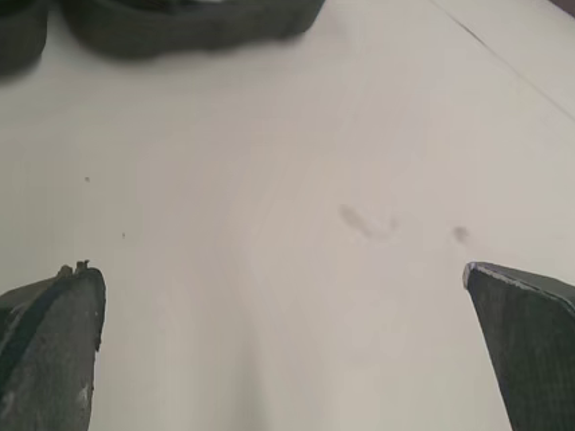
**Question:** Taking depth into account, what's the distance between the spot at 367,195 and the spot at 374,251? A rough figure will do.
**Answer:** Approx. 3 cm.

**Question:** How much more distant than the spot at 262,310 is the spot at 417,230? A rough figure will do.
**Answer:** Approx. 5 cm.

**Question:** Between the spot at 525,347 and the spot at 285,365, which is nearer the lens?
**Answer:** The spot at 525,347.

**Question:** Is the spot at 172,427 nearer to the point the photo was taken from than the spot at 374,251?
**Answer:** Yep.

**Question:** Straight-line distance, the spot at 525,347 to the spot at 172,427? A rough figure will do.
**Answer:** Approx. 10 cm.

